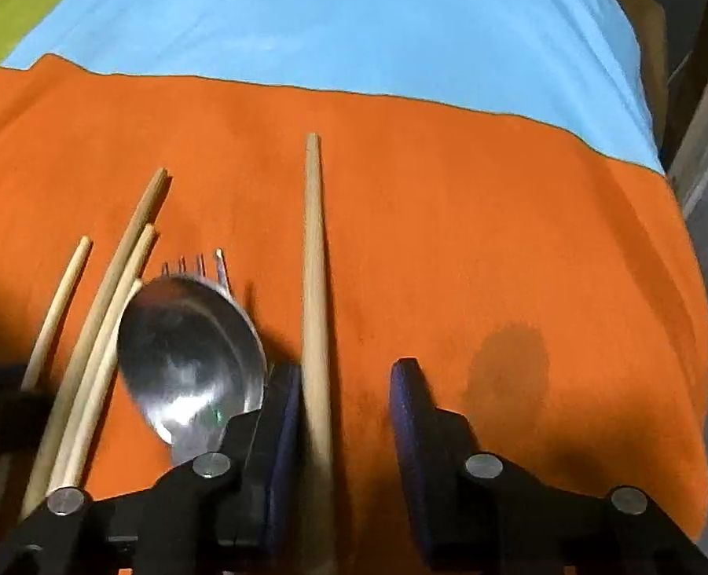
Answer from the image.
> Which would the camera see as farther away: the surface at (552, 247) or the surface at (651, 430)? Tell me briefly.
The surface at (552, 247) is the farther one.
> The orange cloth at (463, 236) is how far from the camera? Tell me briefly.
About 0.136 m from the camera.
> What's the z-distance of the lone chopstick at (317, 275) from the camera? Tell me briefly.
Roughly 0.135 m from the viewpoint.
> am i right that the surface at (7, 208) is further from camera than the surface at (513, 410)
Yes.
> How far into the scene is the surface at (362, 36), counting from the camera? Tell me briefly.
0.182 m from the camera.
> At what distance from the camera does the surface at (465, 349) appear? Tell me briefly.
Approximately 0.123 m.
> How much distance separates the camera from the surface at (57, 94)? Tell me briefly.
Depth: 0.195 m.
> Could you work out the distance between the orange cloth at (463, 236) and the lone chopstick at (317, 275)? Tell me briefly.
Approximately 0.043 m.
